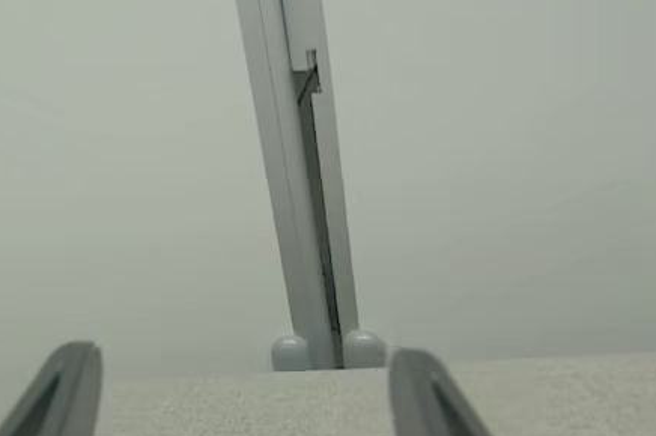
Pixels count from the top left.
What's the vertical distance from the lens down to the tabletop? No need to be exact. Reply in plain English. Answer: It's 0.19 m up.
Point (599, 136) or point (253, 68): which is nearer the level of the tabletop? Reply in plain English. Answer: Point (599, 136) is lower.
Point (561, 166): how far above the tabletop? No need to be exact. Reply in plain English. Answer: Its height is 0.03 m.
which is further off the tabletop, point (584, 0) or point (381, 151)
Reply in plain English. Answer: It's point (584, 0).
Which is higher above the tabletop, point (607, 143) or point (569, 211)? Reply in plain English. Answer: Point (607, 143) is higher.
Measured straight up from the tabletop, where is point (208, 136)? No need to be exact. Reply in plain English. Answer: Its height is 0.09 m.
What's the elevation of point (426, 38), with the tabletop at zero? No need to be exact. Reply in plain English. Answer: Its height is 0.15 m.
